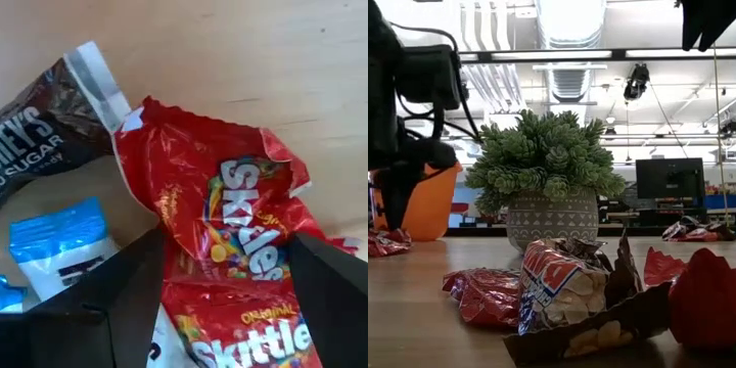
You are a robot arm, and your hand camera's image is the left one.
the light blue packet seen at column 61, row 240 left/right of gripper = Left.
